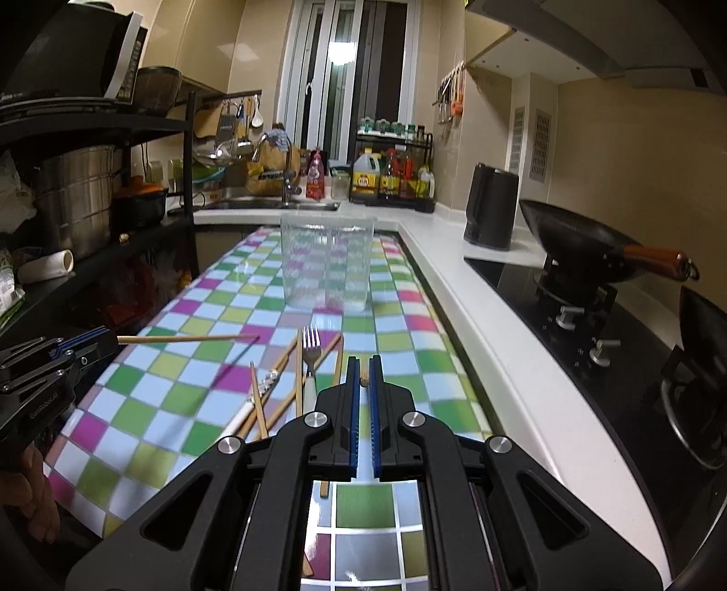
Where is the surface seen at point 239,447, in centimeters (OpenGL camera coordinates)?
(-3.5, -4.2, -6.4)

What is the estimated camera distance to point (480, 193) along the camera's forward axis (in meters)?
0.716

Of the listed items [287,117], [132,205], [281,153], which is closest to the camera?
[132,205]

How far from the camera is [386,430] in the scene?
7.8 cm

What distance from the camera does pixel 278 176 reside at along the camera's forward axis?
1261mm

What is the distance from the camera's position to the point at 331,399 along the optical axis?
93 mm

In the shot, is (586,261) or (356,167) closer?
(586,261)

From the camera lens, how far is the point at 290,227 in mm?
421

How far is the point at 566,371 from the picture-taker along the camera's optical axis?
0.867 ft

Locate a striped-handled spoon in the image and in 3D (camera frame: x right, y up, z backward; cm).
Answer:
(266, 382), at (-11.0, -9.5, -29.3)

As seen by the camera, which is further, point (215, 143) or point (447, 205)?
point (215, 143)

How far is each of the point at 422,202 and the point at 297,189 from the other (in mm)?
615

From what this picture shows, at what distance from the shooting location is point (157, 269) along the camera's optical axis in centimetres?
92.0

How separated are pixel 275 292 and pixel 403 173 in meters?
1.067

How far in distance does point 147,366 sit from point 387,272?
51.6 cm

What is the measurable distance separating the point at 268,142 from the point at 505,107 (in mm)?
1070

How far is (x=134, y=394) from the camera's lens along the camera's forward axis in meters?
0.235

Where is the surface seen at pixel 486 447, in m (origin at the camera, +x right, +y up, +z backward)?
(0.035, -0.042, -0.064)
